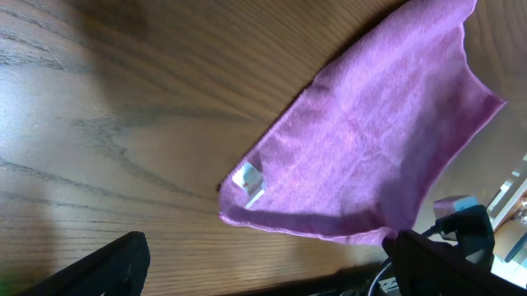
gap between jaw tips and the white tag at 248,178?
5.4 in in a straight line.
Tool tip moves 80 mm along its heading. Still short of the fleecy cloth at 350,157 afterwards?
Yes.
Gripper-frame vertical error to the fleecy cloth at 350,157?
You'd move 2.4 in down.
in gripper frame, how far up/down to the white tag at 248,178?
Move 2.1 in down.
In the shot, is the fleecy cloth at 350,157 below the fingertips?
No.
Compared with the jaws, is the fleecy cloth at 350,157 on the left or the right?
I'm going with right.
